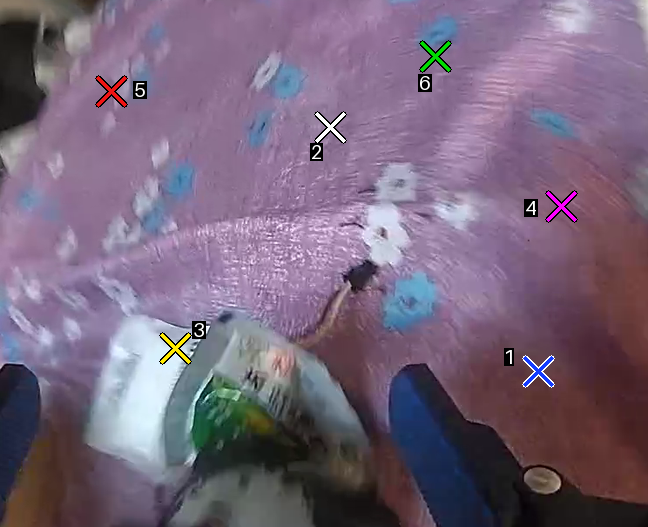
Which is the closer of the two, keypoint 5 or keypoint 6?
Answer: Keypoint 6 is in front.
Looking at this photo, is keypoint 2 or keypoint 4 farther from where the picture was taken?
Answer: I think keypoint 2.
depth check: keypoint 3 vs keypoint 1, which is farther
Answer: Keypoint 3, by depth.
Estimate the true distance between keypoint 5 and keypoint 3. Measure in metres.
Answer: Just about 0.308 meters.
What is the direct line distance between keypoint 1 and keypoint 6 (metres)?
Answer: Approximately 0.161 meters.
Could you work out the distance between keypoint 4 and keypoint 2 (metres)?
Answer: It's about 0.132 meters.
